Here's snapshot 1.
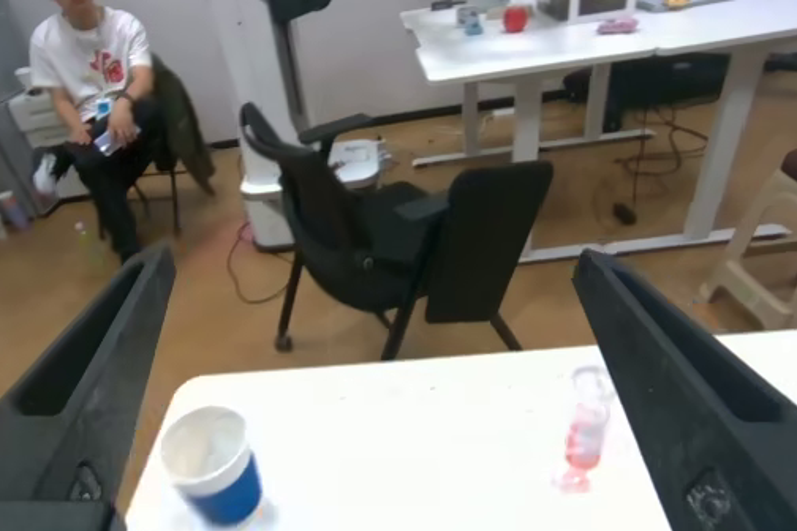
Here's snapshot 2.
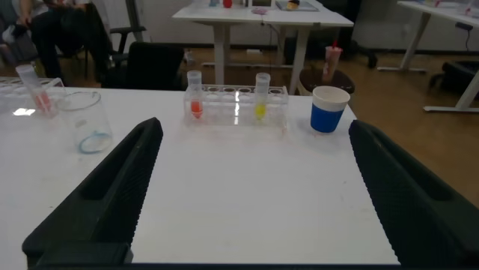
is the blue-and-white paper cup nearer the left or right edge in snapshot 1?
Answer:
left
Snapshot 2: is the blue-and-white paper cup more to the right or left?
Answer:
right
